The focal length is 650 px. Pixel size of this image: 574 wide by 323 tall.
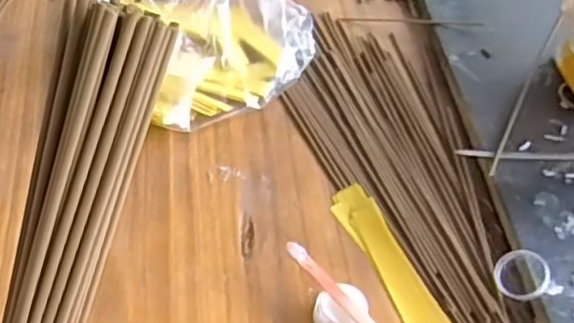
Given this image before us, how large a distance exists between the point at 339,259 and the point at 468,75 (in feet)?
0.832

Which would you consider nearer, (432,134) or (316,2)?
(432,134)

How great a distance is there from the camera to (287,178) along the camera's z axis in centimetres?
58.5

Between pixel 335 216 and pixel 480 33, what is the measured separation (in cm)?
28.4

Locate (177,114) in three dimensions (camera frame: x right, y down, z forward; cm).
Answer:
(-9.9, -4.2, 57.7)

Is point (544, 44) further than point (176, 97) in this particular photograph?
Yes

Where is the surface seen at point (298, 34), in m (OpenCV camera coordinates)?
(0.009, -0.128, 0.668)

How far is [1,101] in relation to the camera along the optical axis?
1.893 feet

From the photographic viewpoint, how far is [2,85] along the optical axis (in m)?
0.591

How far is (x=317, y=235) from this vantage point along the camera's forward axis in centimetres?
55.2

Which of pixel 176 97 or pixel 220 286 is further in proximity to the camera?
pixel 176 97

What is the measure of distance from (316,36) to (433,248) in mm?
262

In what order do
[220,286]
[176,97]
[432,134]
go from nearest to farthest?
[220,286] < [176,97] < [432,134]

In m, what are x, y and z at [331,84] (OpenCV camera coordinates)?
(0.041, -0.076, 0.663)

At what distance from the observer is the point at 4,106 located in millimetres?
575

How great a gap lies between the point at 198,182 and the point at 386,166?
170 millimetres

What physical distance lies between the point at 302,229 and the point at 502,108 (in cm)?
23.4

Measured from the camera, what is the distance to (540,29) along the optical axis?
2.400ft

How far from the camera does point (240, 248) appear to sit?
20.93 inches

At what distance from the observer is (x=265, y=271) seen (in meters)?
0.522

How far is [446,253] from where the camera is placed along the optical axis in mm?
557

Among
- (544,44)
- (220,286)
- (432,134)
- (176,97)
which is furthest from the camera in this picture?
(544,44)

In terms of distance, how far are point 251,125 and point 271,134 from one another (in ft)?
0.069
